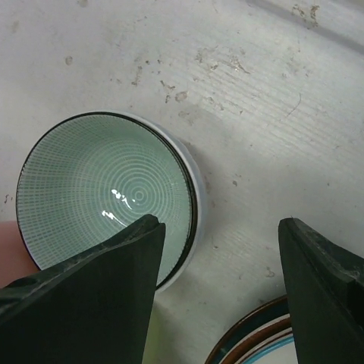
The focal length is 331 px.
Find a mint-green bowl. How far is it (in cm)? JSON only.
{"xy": [106, 189], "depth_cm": 24.4}
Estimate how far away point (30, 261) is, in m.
0.221
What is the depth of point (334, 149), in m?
0.227
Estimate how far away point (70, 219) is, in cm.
22.8
